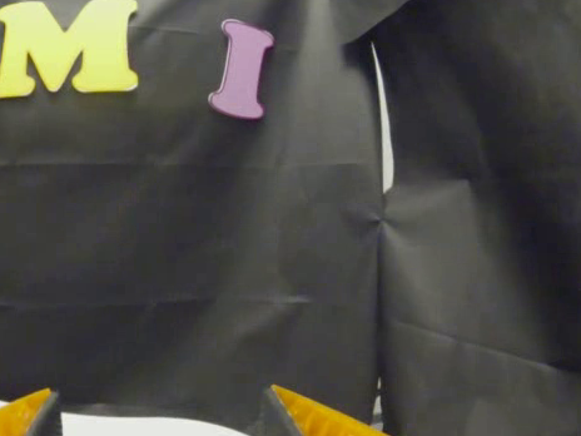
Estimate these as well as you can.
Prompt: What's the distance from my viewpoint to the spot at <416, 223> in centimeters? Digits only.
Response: 92

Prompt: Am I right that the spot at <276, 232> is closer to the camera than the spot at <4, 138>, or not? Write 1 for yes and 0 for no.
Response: 0

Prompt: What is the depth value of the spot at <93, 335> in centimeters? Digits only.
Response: 94

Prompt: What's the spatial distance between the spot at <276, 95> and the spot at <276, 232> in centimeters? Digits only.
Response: 42

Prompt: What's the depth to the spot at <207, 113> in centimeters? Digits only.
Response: 99

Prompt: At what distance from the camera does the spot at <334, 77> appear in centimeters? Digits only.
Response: 101

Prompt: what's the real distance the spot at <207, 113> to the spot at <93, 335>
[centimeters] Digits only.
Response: 74

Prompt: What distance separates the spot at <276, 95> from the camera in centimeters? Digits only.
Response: 105

